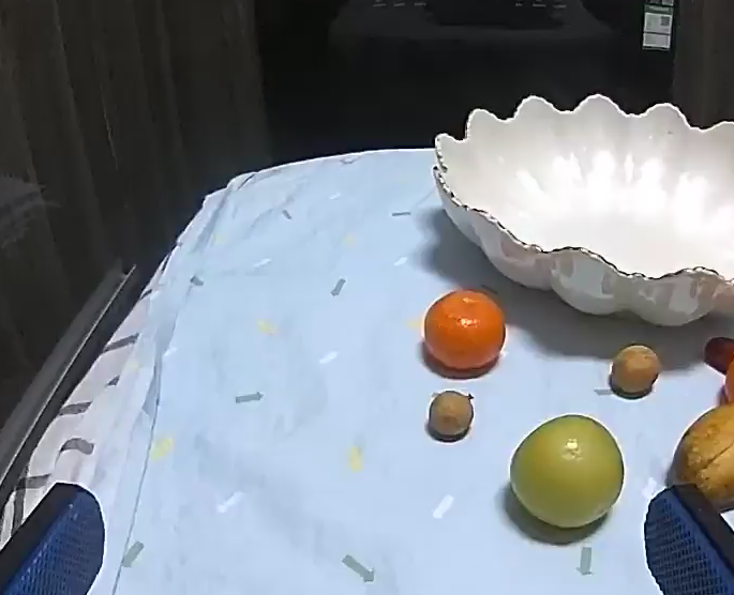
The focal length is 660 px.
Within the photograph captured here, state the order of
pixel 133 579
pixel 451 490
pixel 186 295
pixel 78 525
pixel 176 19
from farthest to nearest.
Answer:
pixel 176 19
pixel 186 295
pixel 451 490
pixel 133 579
pixel 78 525

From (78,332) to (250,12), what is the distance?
21.88 inches

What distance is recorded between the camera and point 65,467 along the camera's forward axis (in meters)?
0.299

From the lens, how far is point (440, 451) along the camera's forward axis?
0.310 m

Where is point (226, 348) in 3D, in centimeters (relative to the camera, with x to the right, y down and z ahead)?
(-8.3, 3.0, 38.1)

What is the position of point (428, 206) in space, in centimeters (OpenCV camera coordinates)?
(4.9, -7.4, 52.6)

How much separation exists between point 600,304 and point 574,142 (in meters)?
0.235

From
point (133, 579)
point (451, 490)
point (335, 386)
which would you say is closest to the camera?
point (133, 579)

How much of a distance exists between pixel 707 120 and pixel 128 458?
36.44 inches

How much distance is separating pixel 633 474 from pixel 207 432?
211 mm

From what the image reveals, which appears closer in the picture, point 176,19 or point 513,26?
point 176,19

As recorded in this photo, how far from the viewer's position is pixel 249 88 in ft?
2.977

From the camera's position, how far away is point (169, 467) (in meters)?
0.303

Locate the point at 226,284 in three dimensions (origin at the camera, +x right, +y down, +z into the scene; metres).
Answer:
(-0.094, -0.009, 0.434)

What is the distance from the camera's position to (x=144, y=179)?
24.81 inches

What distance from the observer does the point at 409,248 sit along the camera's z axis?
47.2 centimetres

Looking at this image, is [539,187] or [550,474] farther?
[539,187]

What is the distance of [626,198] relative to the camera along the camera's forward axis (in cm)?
51.6

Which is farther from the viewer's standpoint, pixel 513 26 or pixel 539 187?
pixel 513 26

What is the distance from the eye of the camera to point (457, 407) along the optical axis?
12.34 inches

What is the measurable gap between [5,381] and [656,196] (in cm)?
52.4

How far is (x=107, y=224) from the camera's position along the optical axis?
1.818 feet

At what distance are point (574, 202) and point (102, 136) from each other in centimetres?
40.9
